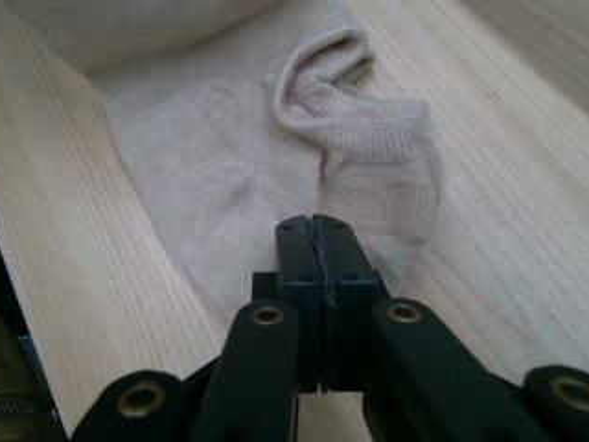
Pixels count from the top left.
Q1. Find the depth of the spot at (x=536, y=91). Give it in cm. Digits only.
A1. 12.4

Q2. How far are the spot at (x=525, y=19) and the spot at (x=275, y=140) from each other? Give it in cm. Digits only.
A2. 9.3

Q3. Depth to the spot at (x=352, y=337), please. Give it in cm. Digits only.
A3. 7.0

Q4. What is the Euclidean distance between the spot at (x=538, y=131) and the spot at (x=536, y=91)? Give it in cm. Digits only.
A4. 1.4

Q5. At what distance from the camera does the spot at (x=275, y=140) appear? Give it in cm. Digits only.
A5. 11.0

Q6. Compute the depth of the spot at (x=538, y=131) in camera coordinates. Give it in cm. Digits only.
A6. 12.0

